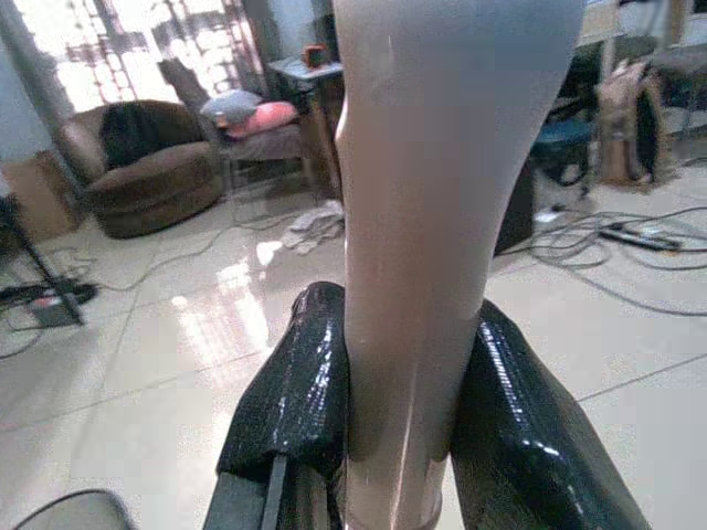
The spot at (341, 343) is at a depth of 69 millimeters.
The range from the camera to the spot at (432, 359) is 65 millimeters.
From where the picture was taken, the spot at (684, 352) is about 988 millimeters away.
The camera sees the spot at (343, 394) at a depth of 61 millimeters.
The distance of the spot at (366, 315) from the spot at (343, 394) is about 11 millimeters.
